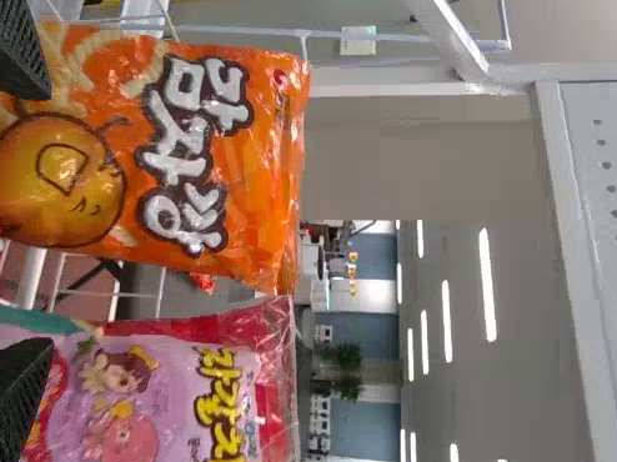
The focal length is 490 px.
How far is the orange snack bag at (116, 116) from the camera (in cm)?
28.5
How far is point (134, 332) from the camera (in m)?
0.266
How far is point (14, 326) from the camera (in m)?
0.244
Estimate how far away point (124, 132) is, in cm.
27.3
